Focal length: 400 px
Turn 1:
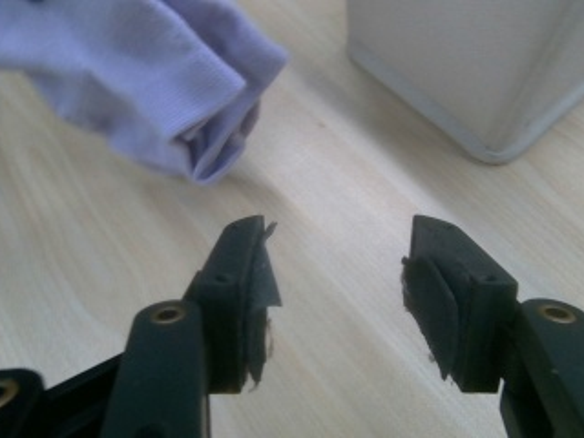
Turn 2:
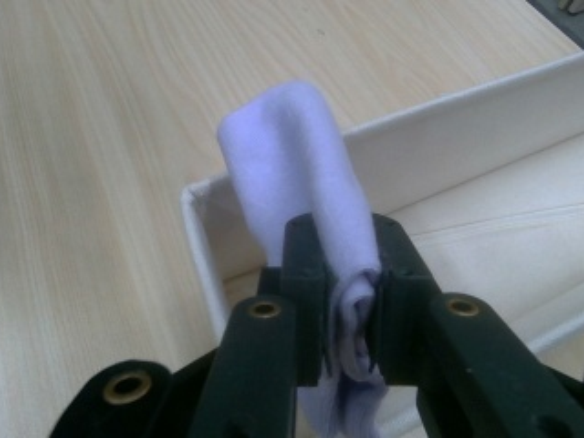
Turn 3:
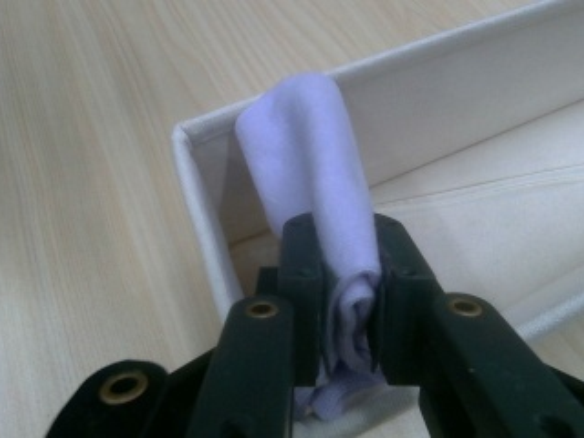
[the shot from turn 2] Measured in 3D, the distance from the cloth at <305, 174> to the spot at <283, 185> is 14 mm.
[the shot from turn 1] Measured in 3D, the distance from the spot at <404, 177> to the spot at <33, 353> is 180 mm.
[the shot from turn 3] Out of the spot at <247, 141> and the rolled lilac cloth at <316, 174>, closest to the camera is the rolled lilac cloth at <316, 174>.
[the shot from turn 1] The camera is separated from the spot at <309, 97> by 205 mm.
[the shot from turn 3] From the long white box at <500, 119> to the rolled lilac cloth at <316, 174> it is 176 mm.
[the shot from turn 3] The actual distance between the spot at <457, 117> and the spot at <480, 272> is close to 80 mm.
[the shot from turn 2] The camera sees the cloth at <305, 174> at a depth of 101 mm.
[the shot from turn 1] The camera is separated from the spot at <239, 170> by 193 mm.
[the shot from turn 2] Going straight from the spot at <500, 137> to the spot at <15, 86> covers 338 mm.
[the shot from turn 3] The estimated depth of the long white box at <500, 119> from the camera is 220 mm.
